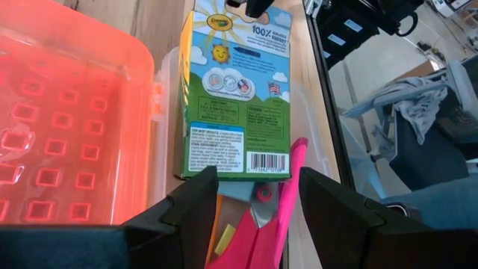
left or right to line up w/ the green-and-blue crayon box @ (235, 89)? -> Left!
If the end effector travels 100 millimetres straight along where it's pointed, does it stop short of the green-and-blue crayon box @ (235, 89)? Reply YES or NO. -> NO.
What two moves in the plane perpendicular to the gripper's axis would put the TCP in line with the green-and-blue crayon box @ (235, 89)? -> 14 millimetres to the left and 31 millimetres up.
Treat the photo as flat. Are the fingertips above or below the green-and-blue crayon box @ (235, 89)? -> Below.
